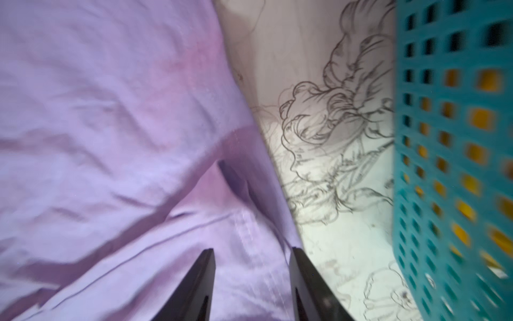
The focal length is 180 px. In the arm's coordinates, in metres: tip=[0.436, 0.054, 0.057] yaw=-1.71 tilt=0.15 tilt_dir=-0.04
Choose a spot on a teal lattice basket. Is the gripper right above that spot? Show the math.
Teal lattice basket: at (453, 210)
Where the gripper would land: (254, 210)
Error right in the image ≈ 0.080 m
Error up in the image ≈ 0.036 m
Image right, in the arm's axes = (cos(yaw), sin(yaw)) = (cos(-1.71), sin(-1.71)) = (-0.139, -0.990)
Image up, in the arm's axes = (-sin(yaw), cos(yaw)) = (0.990, -0.139)
Move = error right × image right + error up × image up = 0.080 × (-0.139, -0.990) + 0.036 × (0.990, -0.139) = (0.025, -0.084) m
Target = tip + move = (0.436, 0.054) + (0.025, -0.084) = (0.461, -0.030) m
Distance to move = √(0.025² + (-0.084)²) = 0.088 m
Lined up (within 0.02 m)? 0.088 ≥ 0.02, so no
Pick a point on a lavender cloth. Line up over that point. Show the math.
Lavender cloth: at (138, 176)
Where the gripper would land: (254, 210)
Error right in the image ≈ -0.081 m
Error up in the image ≈ 0.026 m
Image right, in the arm's axes = (cos(yaw), sin(yaw)) = (cos(-1.71), sin(-1.71)) = (-0.139, -0.990)
Image up, in the arm's axes = (-sin(yaw), cos(yaw)) = (0.990, -0.139)
Move = error right × image right + error up × image up = -0.081 × (-0.139, -0.990) + 0.026 × (0.990, -0.139) = (0.037, 0.077) m
Target = tip + move = (0.436, 0.054) + (0.037, 0.077) = (0.473, 0.131) m
Distance to move = √(0.037² + 0.077²) = 0.085 m
Lined up before moving (within 0.02 m)? 0.085 ≥ 0.02, so no
